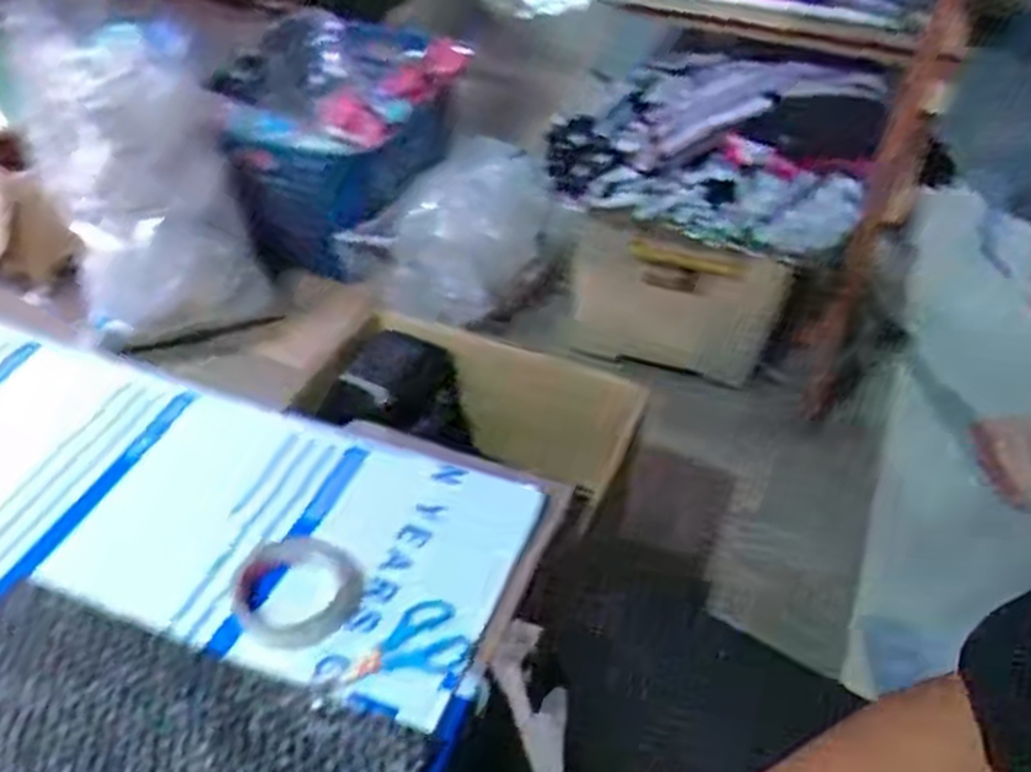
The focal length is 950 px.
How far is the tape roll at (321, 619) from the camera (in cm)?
71.4
